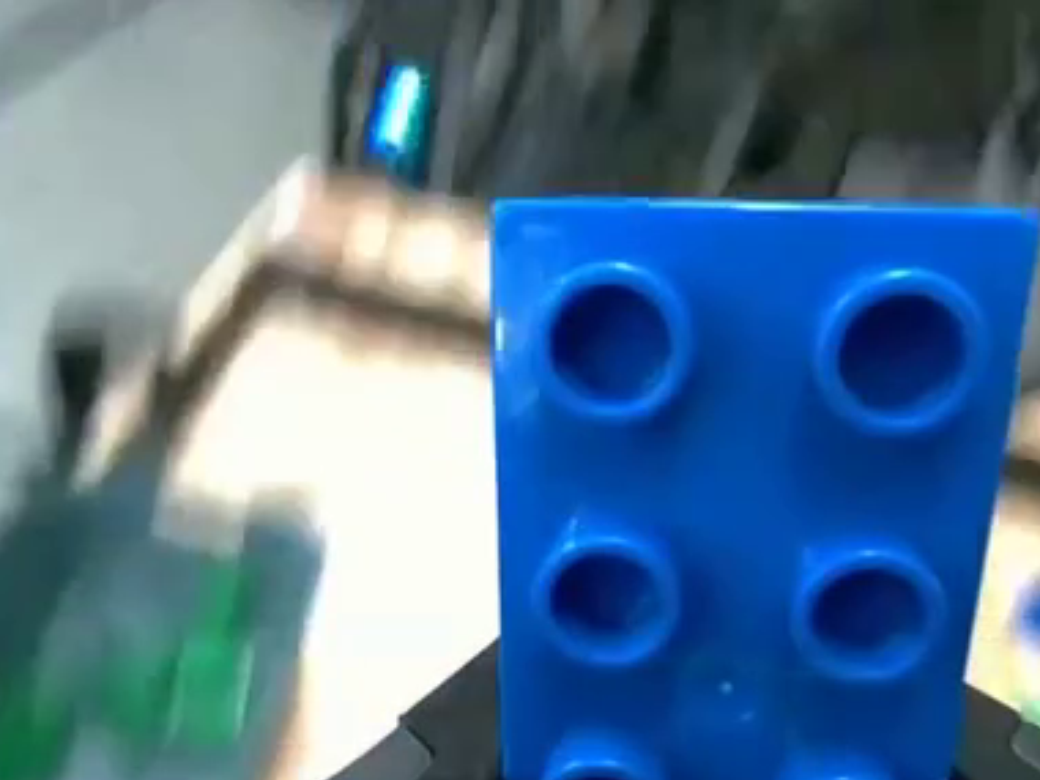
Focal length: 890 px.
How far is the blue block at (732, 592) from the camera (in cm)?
6.2
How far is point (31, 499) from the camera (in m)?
0.421
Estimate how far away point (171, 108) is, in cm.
264.8
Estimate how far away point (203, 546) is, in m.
0.463
